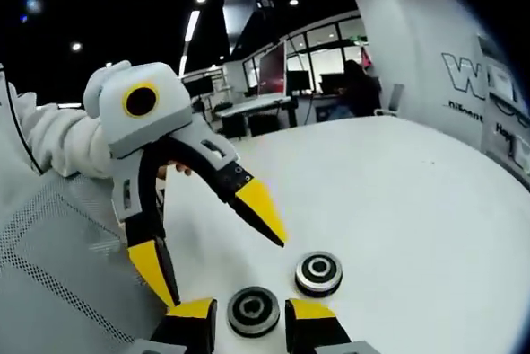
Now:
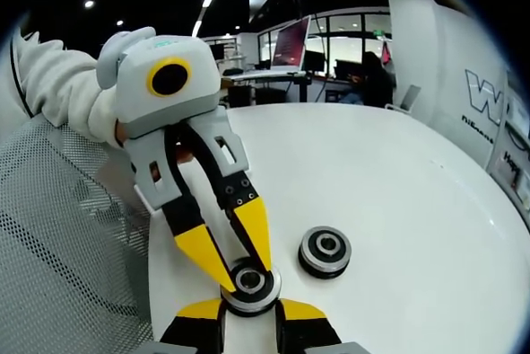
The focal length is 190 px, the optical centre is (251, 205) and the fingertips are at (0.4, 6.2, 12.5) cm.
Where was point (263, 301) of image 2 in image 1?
[266, 322]
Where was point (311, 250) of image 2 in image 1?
[305, 274]
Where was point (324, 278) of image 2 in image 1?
[319, 296]
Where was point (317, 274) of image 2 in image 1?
[312, 294]
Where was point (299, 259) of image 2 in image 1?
[295, 283]
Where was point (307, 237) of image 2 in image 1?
[300, 264]
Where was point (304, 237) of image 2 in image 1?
[297, 264]
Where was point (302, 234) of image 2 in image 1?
[296, 261]
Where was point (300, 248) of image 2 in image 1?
[295, 274]
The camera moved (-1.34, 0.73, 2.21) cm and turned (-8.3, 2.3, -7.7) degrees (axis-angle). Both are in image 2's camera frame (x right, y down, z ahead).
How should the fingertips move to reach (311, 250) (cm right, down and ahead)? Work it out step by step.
Match in image 1: (305, 274)
Lens distortion: small
With the camera's turn undone = (305, 274) rotated by (8.3, -2.3, 7.7) degrees = (287, 249)
Parallax in x = 287 - 311 = -24 px
Pixels from centre = 287 - 251 = 36 px
Depth = (focal length * move right - pixels from centre * move ahead) / parallax = (190 * (-1.34) - 36 * 2.21) / (-24) = (-254.6 - 79.56) / (-24) = -334.16 / (-24) = 13.9 cm
Right of the camera ~ 4.7 cm
Down from the camera ~ 3.5 cm
Offset = (right, down, depth) - fingertips = (4.7, 3.5, 13.9) - (0.4, 6.2, 12.5) = (4.3, -2.7, 1.4) cm
Would closing now pinch that exact spot? no
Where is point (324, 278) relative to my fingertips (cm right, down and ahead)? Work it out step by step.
Match in image 1: (319, 296)
Lens distortion: large, but it mostly cancels out here
With the camera's turn undone = (319, 296) rotated by (8.3, -2.3, 7.7) degrees = (297, 270)
Parallax in x = 297 - 324 = -27 px
Pixels from centre = 297 - 251 = 46 px
Depth = (focal length * move right - pixels from centre * move ahead) / parallax = (190 * (-1.34) - 46 * 2.21) / (-27) = (-254.6 - 101.66) / (-27) = -356.26 / (-27) = 13.2 cm
Right of the camera ~ 5.6 cm
Down from the camera ~ 5.6 cm
Offset = (right, down, depth) - fingertips = (5.6, 5.6, 13.2) - (0.4, 6.2, 12.5) = (5.2, -0.6, 0.7) cm
Would closing now pinch that exact spot? no
